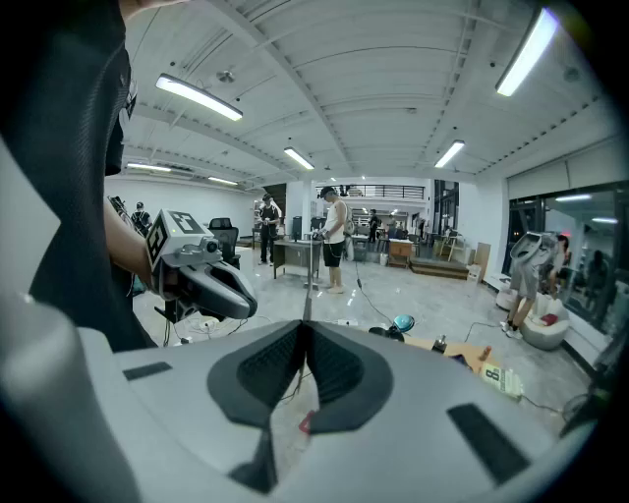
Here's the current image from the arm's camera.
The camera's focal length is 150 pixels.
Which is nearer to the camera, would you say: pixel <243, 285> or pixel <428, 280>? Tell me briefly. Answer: The nearer one is pixel <243, 285>.
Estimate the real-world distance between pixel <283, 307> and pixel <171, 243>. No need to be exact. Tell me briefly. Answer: 1.8 metres or so.
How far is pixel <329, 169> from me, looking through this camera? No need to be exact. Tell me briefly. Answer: 3.8 metres from the camera.
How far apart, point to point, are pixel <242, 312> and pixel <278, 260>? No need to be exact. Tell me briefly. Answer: About 2.7 metres, straight-line.
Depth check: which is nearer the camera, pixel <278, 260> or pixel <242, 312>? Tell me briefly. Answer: The closer one is pixel <242, 312>.
